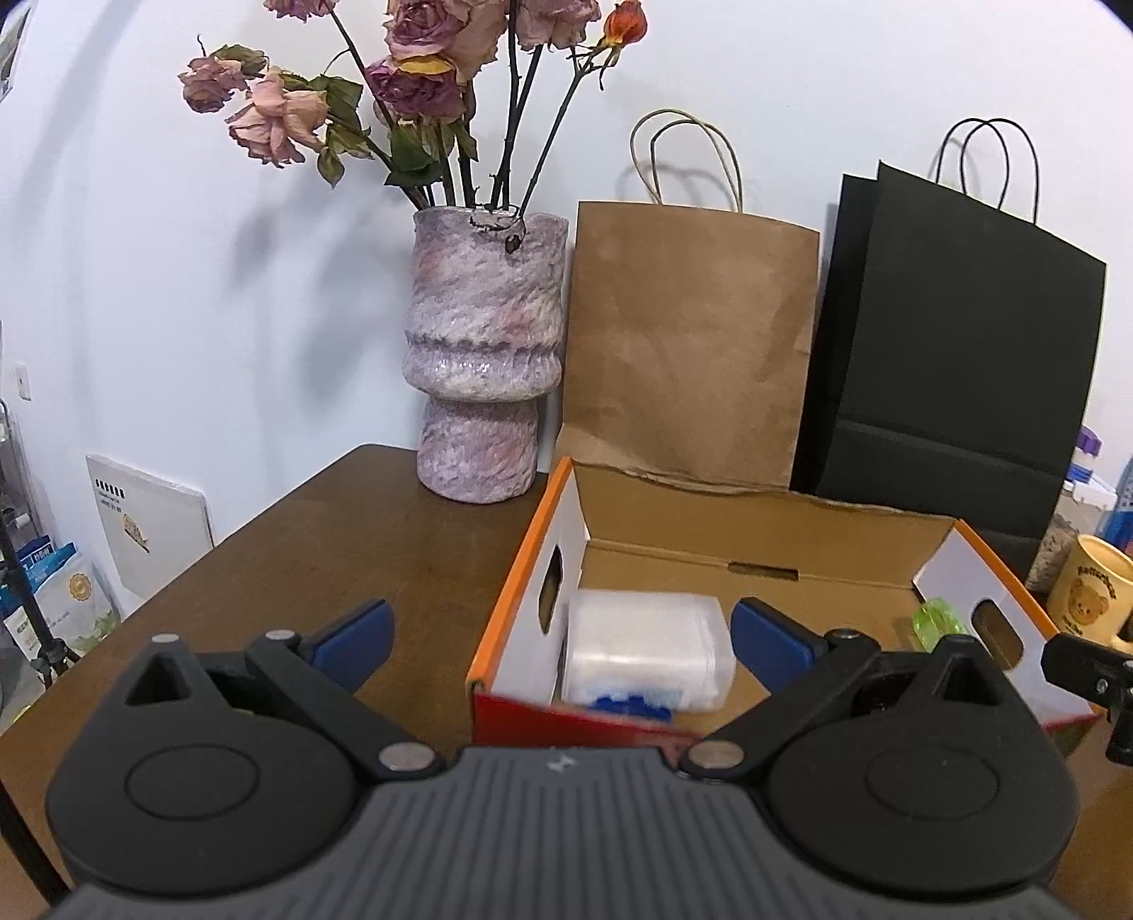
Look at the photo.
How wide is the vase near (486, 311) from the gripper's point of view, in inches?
My estimate is 4.9 in.

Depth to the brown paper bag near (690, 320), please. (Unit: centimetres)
Close to 39.9 cm.

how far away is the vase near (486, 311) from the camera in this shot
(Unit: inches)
Its depth is about 14.5 in.

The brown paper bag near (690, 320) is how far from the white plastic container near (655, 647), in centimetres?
approx 26.2 cm

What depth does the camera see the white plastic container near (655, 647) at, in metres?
Depth: 0.245 m.

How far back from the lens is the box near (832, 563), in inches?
That's 14.7 in.

